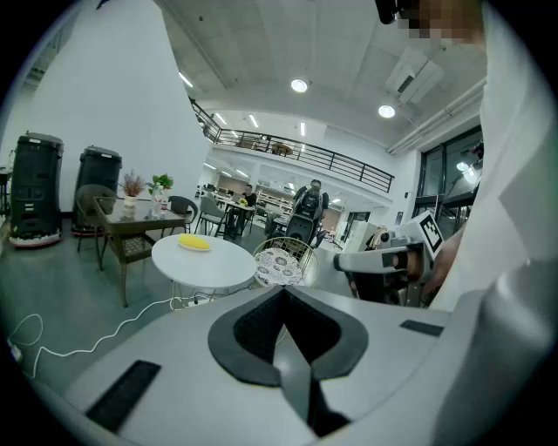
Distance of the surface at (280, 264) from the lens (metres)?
Its depth is about 1.050 metres.
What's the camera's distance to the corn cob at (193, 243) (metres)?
That's 0.566 metres.
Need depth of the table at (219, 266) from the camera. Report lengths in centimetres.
51.6 centimetres.
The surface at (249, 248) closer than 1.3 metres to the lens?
nope
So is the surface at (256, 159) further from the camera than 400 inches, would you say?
nope
